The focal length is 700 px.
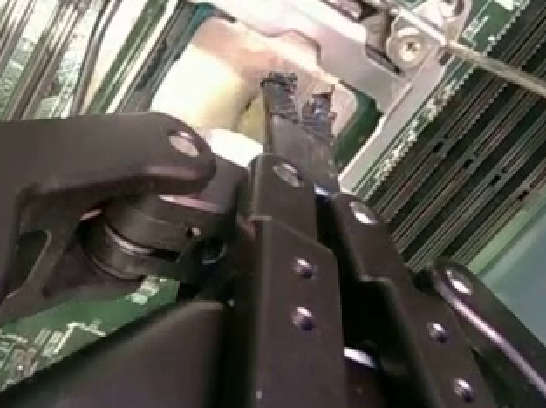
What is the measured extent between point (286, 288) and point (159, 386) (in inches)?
0.87

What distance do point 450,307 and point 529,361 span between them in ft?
0.05

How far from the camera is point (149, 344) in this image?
0.253ft

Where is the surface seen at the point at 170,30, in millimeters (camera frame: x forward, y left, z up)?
(151, 23, 38)

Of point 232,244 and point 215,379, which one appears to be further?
point 232,244

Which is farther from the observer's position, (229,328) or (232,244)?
(232,244)

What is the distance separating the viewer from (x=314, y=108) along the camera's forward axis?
0.515ft

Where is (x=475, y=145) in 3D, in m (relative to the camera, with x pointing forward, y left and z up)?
(0.179, -0.051, 0.015)

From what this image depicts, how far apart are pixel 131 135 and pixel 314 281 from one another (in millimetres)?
37

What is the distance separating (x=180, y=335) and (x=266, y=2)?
0.09 metres

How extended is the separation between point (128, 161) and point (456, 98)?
0.10 meters

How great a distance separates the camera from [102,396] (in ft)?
0.22

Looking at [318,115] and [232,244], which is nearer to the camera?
[232,244]

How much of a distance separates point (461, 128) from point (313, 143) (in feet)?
0.17

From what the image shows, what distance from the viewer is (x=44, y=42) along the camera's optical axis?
5.95 inches

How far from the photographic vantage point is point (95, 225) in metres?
0.11

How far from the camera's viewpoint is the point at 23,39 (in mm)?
150

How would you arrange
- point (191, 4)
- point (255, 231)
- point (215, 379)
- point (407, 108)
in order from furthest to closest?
point (407, 108), point (191, 4), point (255, 231), point (215, 379)

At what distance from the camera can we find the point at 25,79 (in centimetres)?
15.5

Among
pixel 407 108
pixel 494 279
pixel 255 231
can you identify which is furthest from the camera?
pixel 494 279

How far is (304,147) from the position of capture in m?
0.14

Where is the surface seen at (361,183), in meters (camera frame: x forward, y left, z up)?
(0.185, -0.023, 0.005)

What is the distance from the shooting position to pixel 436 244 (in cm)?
20.0
